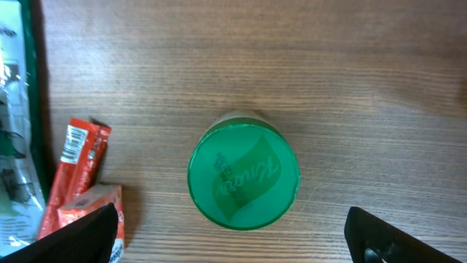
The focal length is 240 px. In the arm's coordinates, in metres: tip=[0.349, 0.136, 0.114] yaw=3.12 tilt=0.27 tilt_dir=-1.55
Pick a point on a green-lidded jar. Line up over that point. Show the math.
Green-lidded jar: pixel (244, 172)
Where the gripper would land: (232, 183)
Error right in the picture ≈ 0.006 m
Error up in the picture ≈ 0.006 m
Picture right, in the arm's axes = (cos(yaw), sin(yaw)) = (cos(3.12), sin(3.12)) = (-1.000, 0.022)
Picture up, in the arm's axes = (-sin(yaw), cos(yaw)) = (-0.022, -1.000)
Move = error right × picture right + error up × picture up = 0.006 × (-1.000, 0.022) + 0.006 × (-0.022, -1.000) = (-0.006, -0.006) m
Target = tip + move = (0.349, 0.136) + (-0.006, -0.006) = (0.343, 0.130) m
Length of the move = √((-0.006)² + (-0.006)²) = 0.008 m
Already lined up (within 0.02 m)? 0.008 < 0.02, so yes
